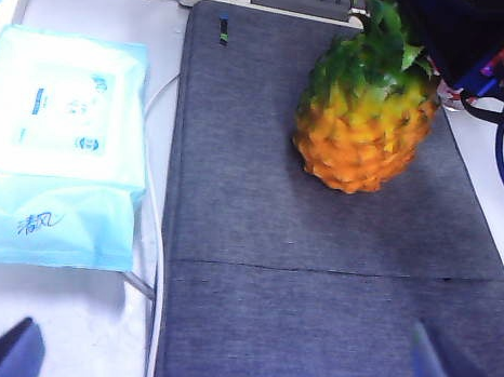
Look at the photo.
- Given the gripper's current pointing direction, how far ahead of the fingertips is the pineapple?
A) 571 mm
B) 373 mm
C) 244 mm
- C
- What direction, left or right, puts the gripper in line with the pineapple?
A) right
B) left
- A
